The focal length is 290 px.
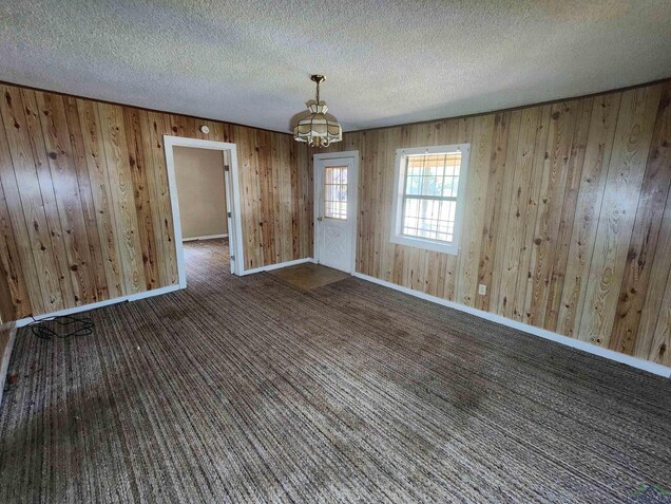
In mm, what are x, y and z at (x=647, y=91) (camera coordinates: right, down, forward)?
(2474, -1273, 2257)

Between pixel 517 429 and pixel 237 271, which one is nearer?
pixel 517 429

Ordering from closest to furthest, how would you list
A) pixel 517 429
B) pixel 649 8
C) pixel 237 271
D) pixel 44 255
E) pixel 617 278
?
pixel 649 8 → pixel 517 429 → pixel 617 278 → pixel 44 255 → pixel 237 271

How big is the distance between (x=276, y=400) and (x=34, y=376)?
1.97 metres

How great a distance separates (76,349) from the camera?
2.64 m

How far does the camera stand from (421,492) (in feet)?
4.79

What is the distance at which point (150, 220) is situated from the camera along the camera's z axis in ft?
12.1

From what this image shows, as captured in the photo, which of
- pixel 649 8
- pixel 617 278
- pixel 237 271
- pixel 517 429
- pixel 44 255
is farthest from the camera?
pixel 237 271

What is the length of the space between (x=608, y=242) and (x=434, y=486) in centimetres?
255

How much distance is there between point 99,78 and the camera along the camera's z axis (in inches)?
94.8

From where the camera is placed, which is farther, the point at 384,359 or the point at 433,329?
the point at 433,329

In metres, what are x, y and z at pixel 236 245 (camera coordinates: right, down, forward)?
(-1.60, -0.10, 4.65)

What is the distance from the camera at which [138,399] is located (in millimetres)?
2047

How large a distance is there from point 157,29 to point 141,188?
2417 mm

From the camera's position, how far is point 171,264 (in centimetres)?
396

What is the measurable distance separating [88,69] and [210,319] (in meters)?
2.46

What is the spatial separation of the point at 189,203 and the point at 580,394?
7.99 m

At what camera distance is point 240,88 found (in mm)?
2594

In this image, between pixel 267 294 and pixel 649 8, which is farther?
pixel 267 294

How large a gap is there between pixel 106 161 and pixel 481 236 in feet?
14.4

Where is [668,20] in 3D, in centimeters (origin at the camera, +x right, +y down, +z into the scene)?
(167, -116, 143)

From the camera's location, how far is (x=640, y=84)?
2240 millimetres

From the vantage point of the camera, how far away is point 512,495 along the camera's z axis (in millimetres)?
1455
